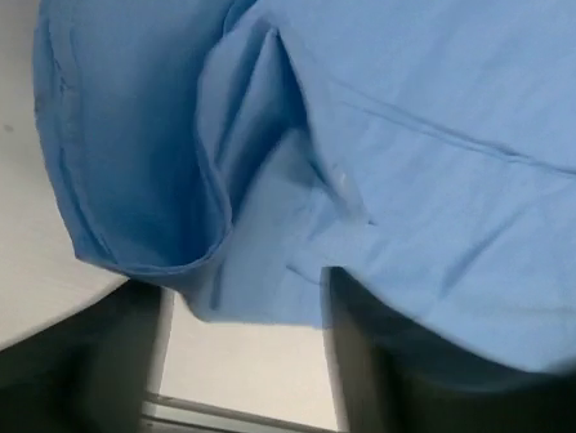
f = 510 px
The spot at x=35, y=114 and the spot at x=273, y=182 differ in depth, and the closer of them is the spot at x=35, y=114.
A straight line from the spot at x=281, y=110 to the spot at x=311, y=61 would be 0.023 meters long.
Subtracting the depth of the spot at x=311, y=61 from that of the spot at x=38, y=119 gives -0.030 meters.
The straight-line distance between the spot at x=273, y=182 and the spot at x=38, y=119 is 0.098 meters.
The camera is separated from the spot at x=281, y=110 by 0.211 meters.
